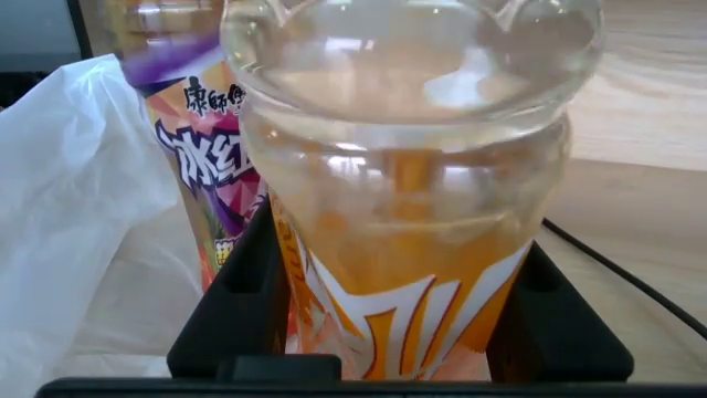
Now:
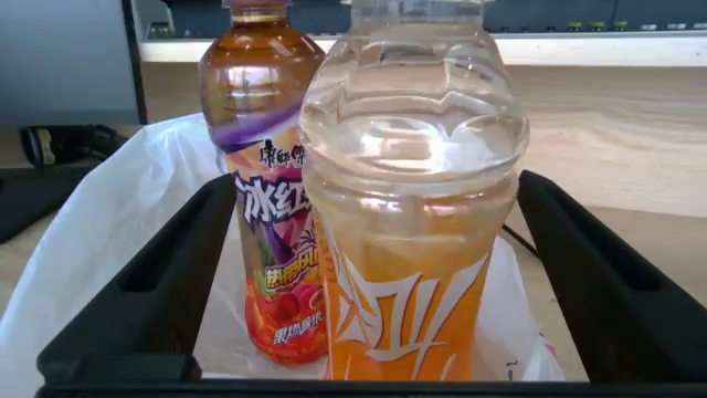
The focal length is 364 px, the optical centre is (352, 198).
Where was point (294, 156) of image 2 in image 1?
[232, 100]
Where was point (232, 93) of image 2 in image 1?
[140, 8]
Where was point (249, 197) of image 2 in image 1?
[181, 154]
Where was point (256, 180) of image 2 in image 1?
[185, 133]
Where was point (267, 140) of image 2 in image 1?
[192, 78]
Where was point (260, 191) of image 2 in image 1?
[192, 147]
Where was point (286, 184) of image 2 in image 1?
[225, 137]
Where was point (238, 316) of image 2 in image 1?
[199, 289]
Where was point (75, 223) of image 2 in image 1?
out of view
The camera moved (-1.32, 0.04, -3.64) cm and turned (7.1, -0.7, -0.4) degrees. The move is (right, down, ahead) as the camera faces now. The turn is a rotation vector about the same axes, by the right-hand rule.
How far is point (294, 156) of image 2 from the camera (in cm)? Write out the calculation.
Match in image 1: (232, 100)
Lens distortion: small
Corrected for the turn = (232, 100) rotated by (-7.1, 0.7, 0.4) degrees = (240, 147)
Disparity in x = 240 - 294 = -54 px
Pixels from centre = 240 - 352 = -112 px
Depth = (focal length * move right - pixels from centre * move ahead) / disparity = (364 * (-1.32) - (-112) * (-3.64)) / (-54) = (-480.48 - 407.68) / (-54) = -888.16 / (-54) = 16.4 cm
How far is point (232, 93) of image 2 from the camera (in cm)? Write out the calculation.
Match in image 1: (140, 8)
Lens distortion: small
Corrected for the turn = (140, 8) rotated by (-7.1, 0.7, 0.4) degrees = (158, 62)
Disparity in x = 158 - 232 = -74 px
Pixels from centre = 158 - 352 = -194 px
Depth = (focal length * move right - pixels from centre * move ahead) / disparity = (364 * (-1.32) - (-194) * (-3.64)) / (-74) = (-480.48 - 706.16) / (-74) = -1186.64 / (-74) = 16.0 cm
